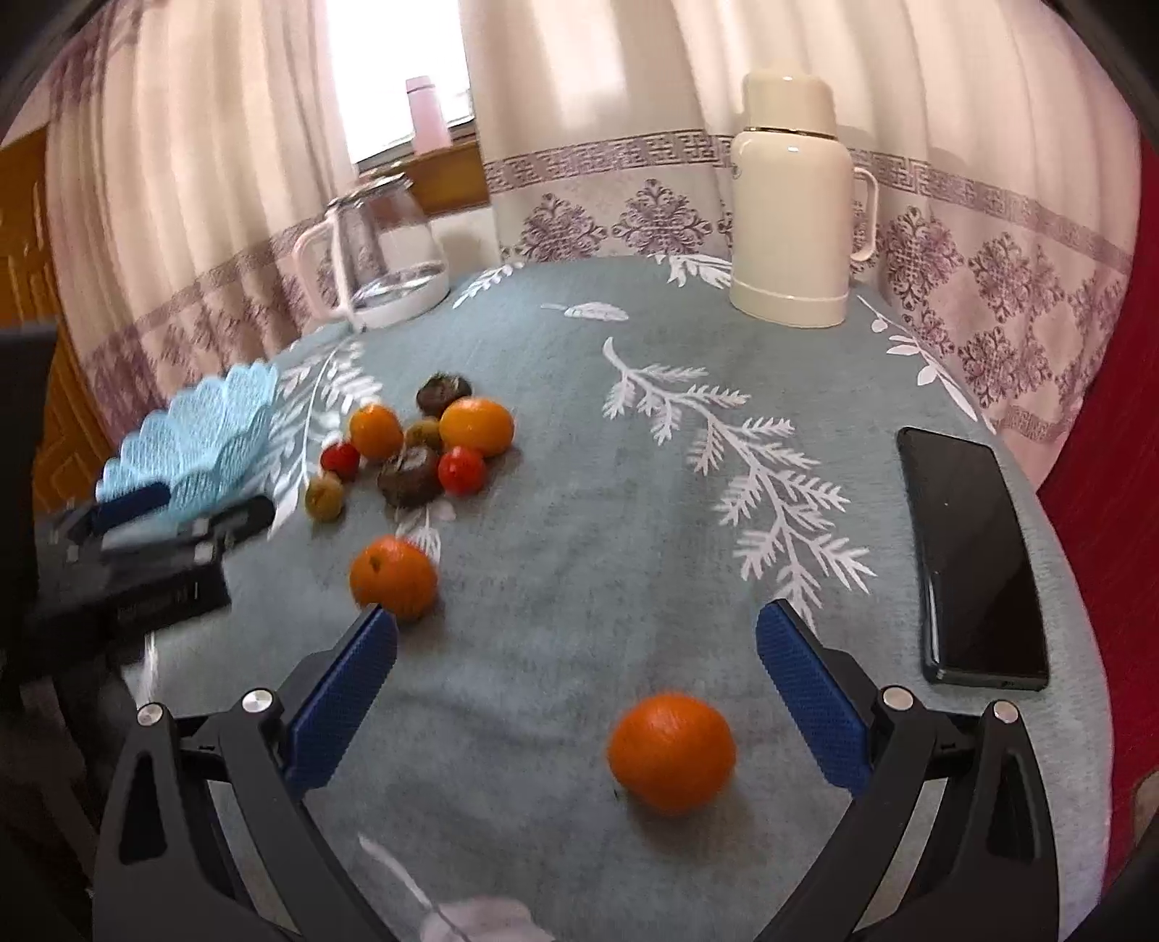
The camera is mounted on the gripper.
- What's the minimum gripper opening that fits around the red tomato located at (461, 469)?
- 2.6cm
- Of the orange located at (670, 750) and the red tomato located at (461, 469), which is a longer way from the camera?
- the red tomato
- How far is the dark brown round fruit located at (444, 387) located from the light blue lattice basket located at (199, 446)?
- 29.4cm
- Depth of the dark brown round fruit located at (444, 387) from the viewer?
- 30.0cm
